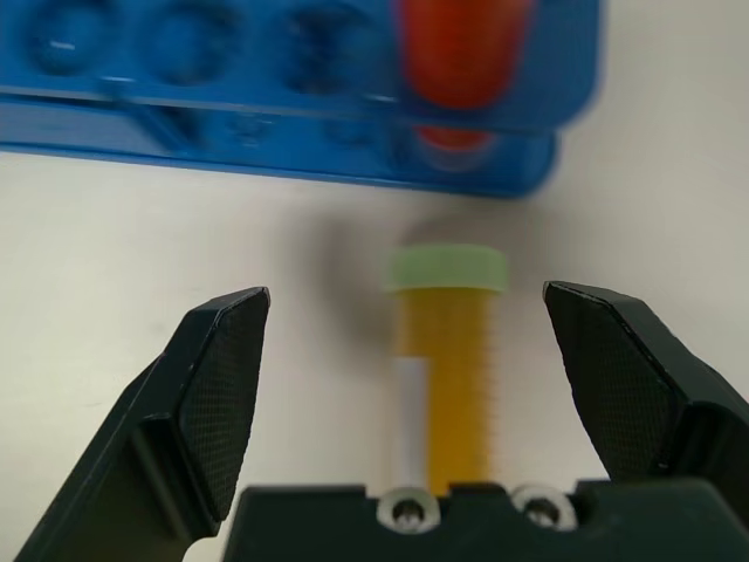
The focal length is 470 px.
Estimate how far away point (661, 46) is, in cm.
16.0
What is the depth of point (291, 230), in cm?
16.1
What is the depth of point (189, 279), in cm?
15.9
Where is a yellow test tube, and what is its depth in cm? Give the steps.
Pixel: (446, 287)
Endpoints: (393, 369), (493, 369)
Size in pixels = 493 - 393 = 100 px
Real size ≈ 2.8 cm
Distance = focal length * real size / size in pixels = 470 * 2.8 / 100 = 13.2 cm
